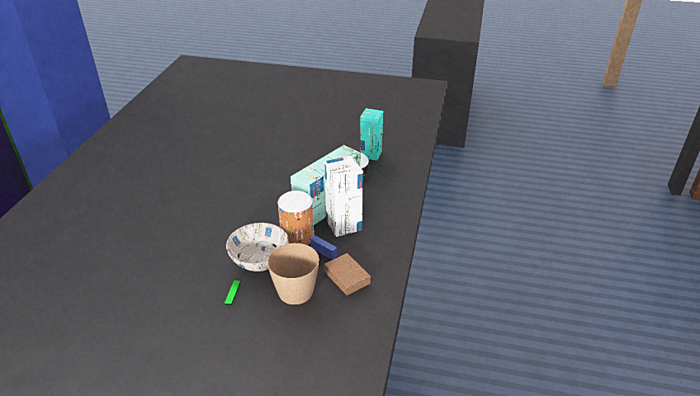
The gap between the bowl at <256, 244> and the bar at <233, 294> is 2.7 cm.
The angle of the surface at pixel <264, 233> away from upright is 29°.
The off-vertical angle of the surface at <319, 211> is 0°.
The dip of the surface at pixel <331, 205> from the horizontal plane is 90°.
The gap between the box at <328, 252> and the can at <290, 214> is 0.7 cm.
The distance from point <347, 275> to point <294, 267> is 11.1 cm.
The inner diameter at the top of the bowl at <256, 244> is 12.5 cm.
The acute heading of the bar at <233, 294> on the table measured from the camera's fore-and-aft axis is 8°.
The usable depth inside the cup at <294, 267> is 8.6 cm.
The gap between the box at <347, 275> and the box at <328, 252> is 1.9 cm.
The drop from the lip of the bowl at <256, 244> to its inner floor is 5.2 cm.
